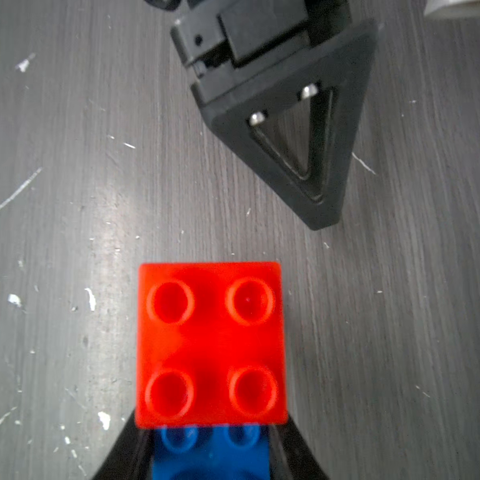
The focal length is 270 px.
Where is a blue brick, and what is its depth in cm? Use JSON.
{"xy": [219, 452], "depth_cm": 7.1}
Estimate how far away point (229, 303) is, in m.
0.065
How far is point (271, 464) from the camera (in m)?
0.074
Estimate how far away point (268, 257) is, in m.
0.185
